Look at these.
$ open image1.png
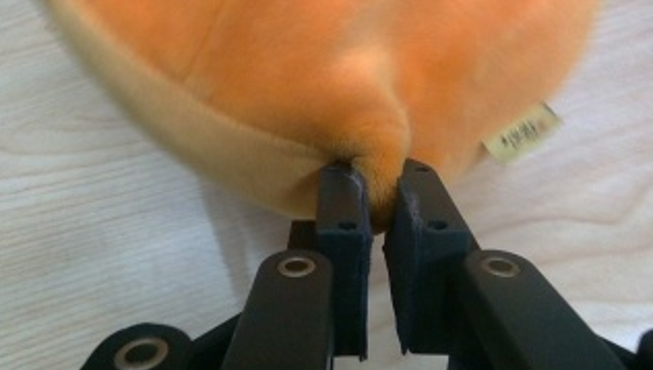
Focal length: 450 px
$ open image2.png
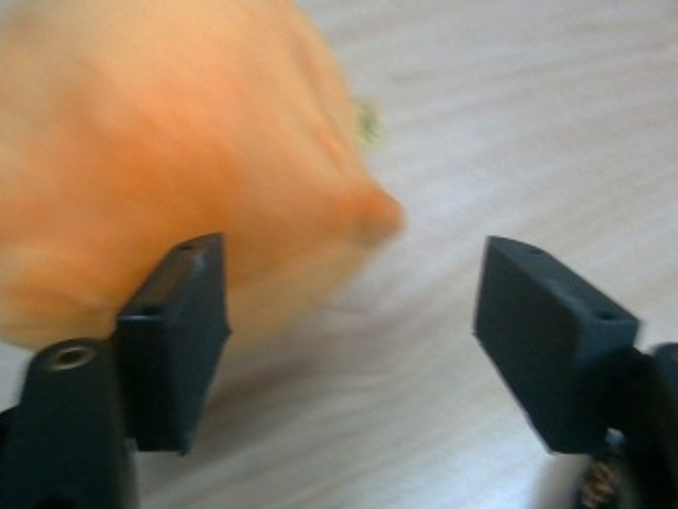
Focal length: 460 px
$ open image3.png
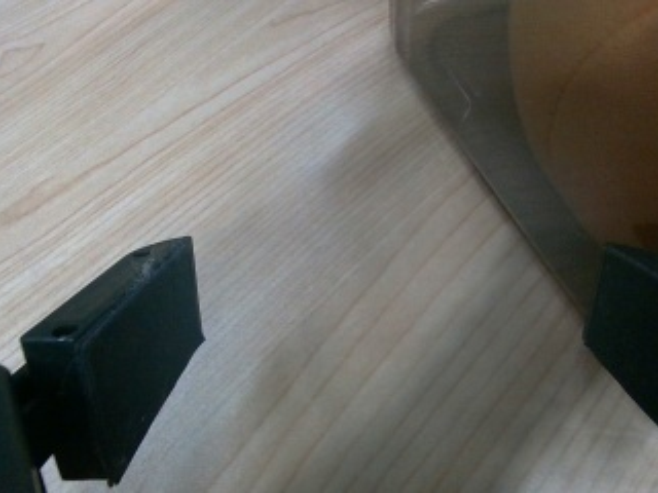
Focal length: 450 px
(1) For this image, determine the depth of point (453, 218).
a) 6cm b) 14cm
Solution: b
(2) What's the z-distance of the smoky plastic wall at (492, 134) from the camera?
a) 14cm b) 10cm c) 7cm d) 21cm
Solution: a
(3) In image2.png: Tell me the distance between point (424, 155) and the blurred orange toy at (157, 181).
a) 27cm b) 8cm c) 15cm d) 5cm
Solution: c
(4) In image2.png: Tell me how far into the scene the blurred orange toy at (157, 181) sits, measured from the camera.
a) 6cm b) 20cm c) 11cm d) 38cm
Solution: c
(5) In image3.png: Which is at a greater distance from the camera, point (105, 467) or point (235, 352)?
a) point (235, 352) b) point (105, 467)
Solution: a
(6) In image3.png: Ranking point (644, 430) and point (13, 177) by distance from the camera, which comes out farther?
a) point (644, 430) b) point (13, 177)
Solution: b
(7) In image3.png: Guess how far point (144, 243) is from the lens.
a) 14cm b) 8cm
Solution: a
